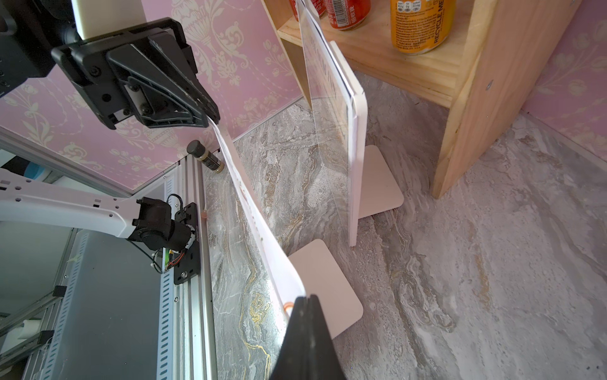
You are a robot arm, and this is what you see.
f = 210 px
Is 30 inches more than the distance from the fingertips to the white stand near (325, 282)? Return JSON. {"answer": true}
